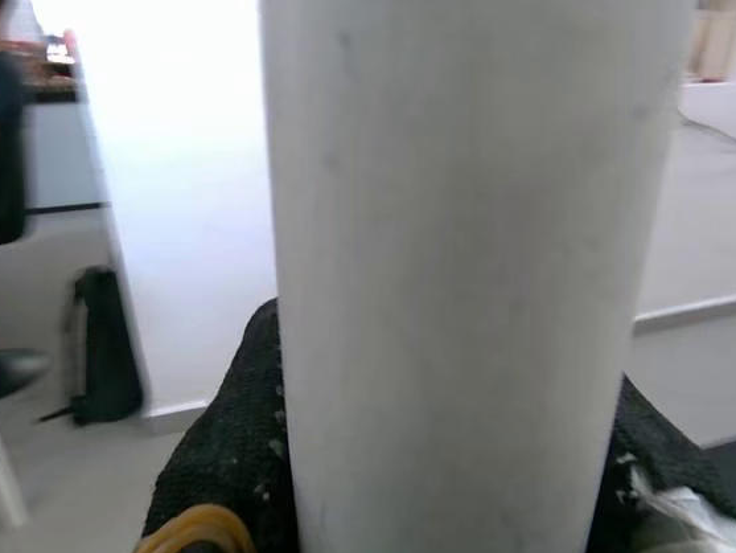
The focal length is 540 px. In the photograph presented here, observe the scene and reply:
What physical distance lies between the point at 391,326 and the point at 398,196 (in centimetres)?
1.4

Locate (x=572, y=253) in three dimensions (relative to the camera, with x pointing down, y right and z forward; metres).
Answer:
(-0.002, 0.021, 0.055)

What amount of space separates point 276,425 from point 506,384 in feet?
0.088

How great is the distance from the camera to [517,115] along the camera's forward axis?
0.163ft

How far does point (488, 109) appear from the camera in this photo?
4.9 centimetres

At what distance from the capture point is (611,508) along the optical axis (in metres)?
0.061

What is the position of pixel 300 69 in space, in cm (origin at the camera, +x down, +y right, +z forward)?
(-2.1, -0.7, 5.3)

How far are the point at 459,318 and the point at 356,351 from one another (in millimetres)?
12

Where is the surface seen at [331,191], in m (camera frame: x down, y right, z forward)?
(-0.009, -0.004, 0.055)

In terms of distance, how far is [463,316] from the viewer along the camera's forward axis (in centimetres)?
5.7

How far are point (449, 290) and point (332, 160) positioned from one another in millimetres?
18

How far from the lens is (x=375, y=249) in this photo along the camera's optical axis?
55 millimetres

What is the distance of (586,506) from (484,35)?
0.167 ft

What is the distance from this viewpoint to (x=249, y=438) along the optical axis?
2.39 inches

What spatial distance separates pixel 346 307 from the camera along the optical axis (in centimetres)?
5.9

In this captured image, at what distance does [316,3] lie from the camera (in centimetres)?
5.0

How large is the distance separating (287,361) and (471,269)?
0.023 m

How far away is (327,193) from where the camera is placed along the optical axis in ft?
0.183
